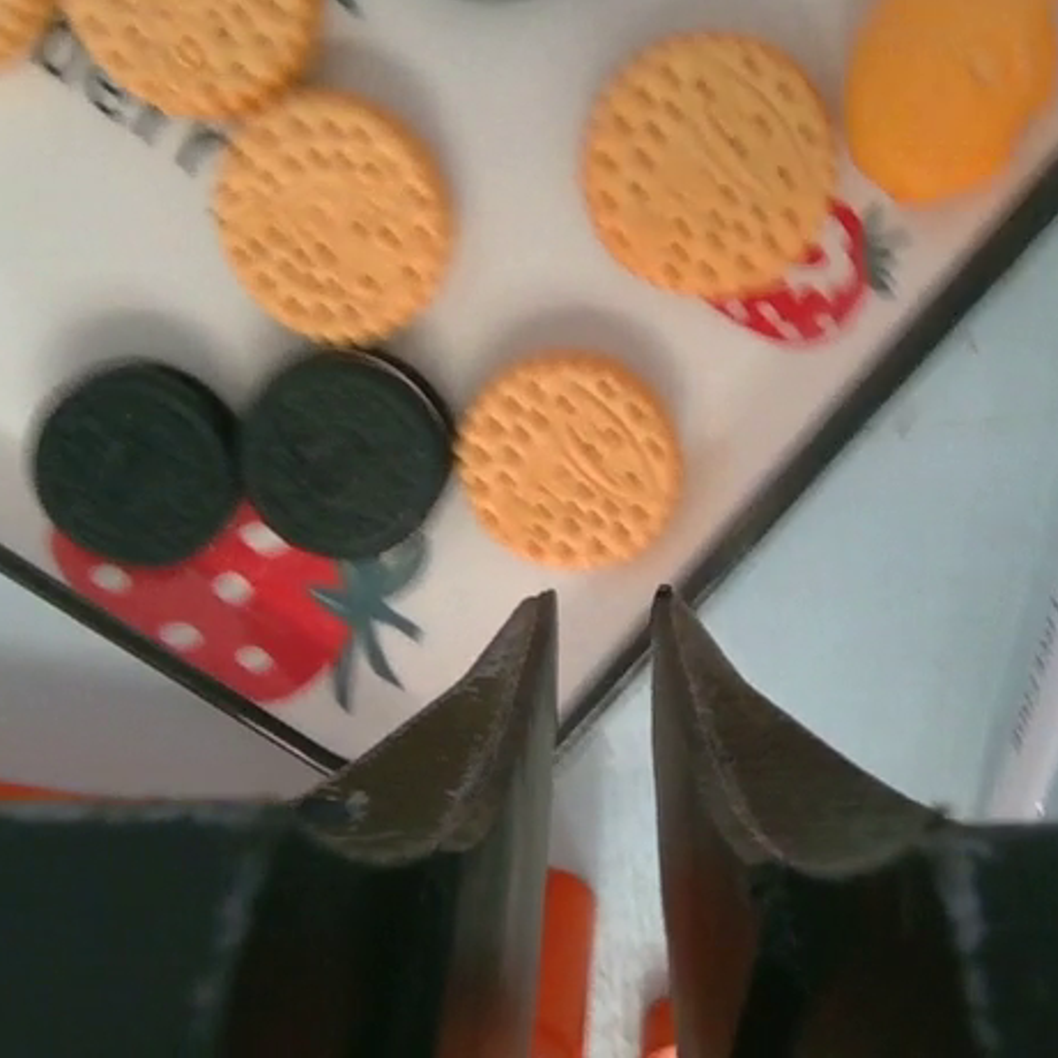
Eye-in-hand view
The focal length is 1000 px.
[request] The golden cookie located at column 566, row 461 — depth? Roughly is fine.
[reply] approx. 21 cm
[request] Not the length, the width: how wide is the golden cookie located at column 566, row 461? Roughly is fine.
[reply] approx. 5 cm
